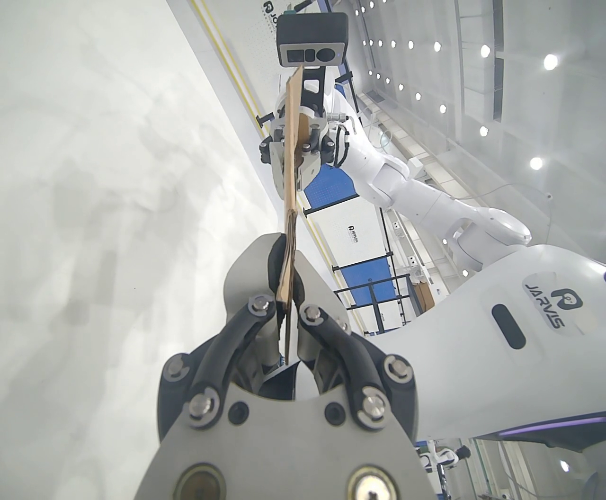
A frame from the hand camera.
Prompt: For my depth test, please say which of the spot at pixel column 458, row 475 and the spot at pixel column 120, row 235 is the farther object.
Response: the spot at pixel column 458, row 475

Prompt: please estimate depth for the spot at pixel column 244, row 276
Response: ~107 millimetres

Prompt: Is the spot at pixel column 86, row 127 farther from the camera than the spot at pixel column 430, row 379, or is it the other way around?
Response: the spot at pixel column 430, row 379

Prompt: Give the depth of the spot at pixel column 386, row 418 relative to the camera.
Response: ~55 millimetres

